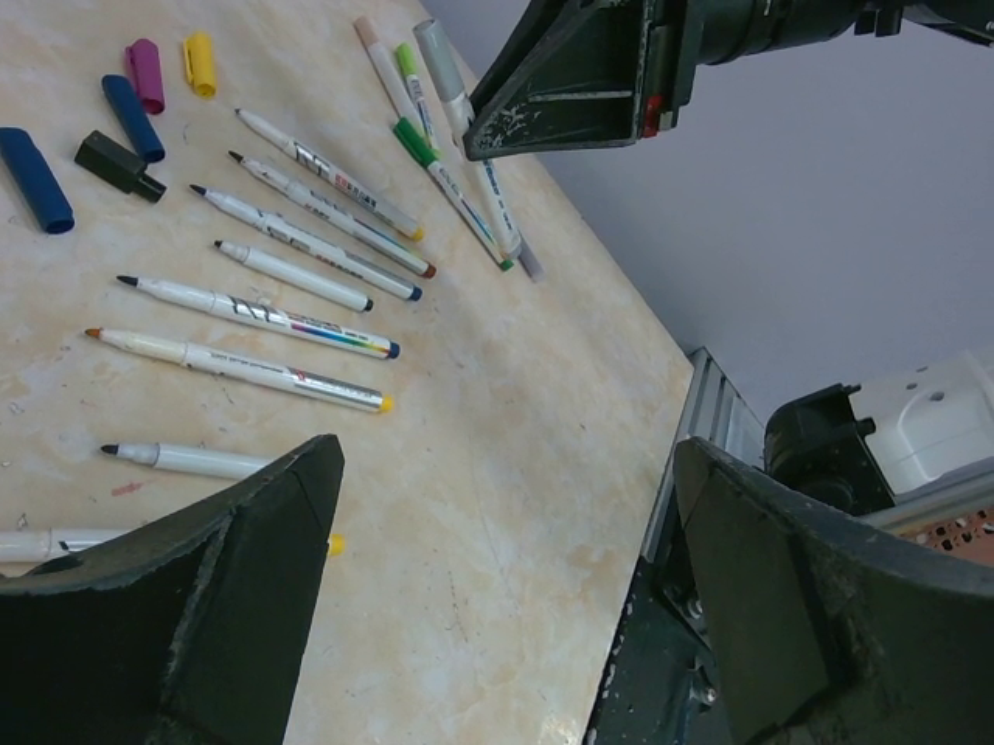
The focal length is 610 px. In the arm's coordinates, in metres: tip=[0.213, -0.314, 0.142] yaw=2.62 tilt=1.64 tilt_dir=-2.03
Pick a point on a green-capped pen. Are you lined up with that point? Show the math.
Green-capped pen: pixel (406, 131)
Going straight down, the gripper lands at: (270, 617)
Offset right in the image ≈ -0.014 m (as if seen from straight overhead; perspective puts the point's pixel right of the landing spot)
Offset up in the image ≈ 0.363 m
Image right, in the arm's axes = (cos(yaw), sin(yaw)) = (cos(2.62), sin(2.62)) = (-0.867, 0.498)
Image up, in the arm's axes = (-sin(yaw), cos(yaw)) = (-0.498, -0.867)
Move = offset right * image right + offset up * image up = -0.014 * (-0.867, 0.498) + 0.363 * (-0.498, -0.867) = (-0.169, -0.322) m
Goal = tip + move = (0.213, -0.314) + (-0.169, -0.322) = (0.044, -0.636) m
Length of the move = sqrt((-0.169)^2 + (-0.322)^2) = 0.364 m
Lined up (within 0.02 m)? 0.364 >= 0.02, so no
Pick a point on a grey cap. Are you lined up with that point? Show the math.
Grey cap: pixel (429, 31)
Going straight down, the gripper lands at: (270, 617)
Offset right in the image ≈ -0.056 m (as if seen from straight overhead; perspective puts the point's pixel right of the landing spot)
Offset up in the image ≈ 0.180 m
Image right, in the arm's axes = (cos(yaw), sin(yaw)) = (cos(2.62), sin(2.62)) = (-0.867, 0.498)
Image up, in the arm's axes = (-sin(yaw), cos(yaw)) = (-0.498, -0.867)
Move = offset right * image right + offset up * image up = -0.056 * (-0.867, 0.498) + 0.180 * (-0.498, -0.867) = (-0.041, -0.184) m
Goal = tip + move = (0.213, -0.314) + (-0.041, -0.184) = (0.172, -0.498) m
Length of the move = sqrt((-0.041)^2 + (-0.184)^2) = 0.189 m
Lined up (within 0.02 m)? 0.189 >= 0.02, so no
